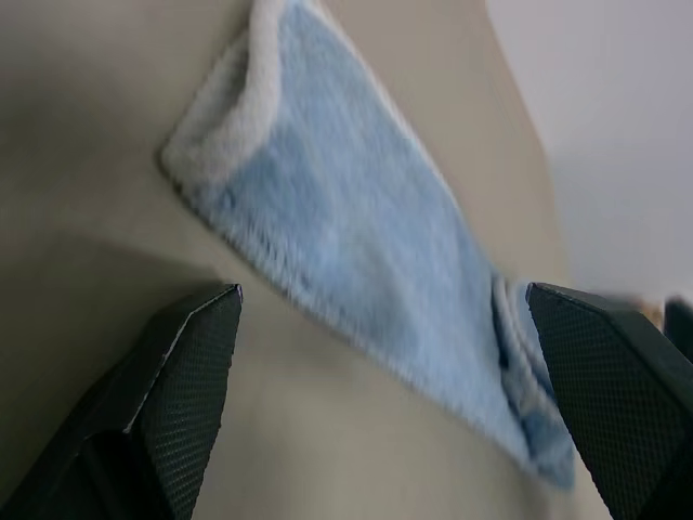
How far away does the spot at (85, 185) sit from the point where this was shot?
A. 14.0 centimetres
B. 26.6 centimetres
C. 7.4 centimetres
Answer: C.
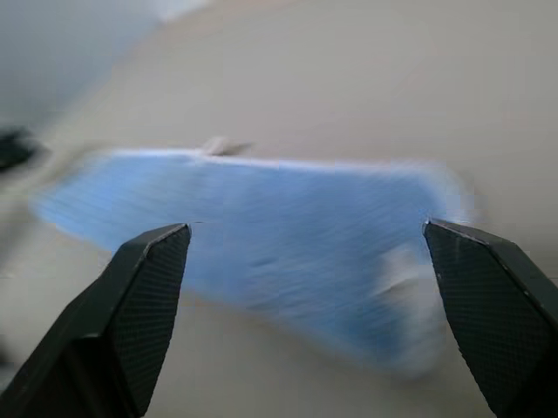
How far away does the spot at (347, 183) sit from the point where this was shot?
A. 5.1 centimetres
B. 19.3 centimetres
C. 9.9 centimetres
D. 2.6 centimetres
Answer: B.
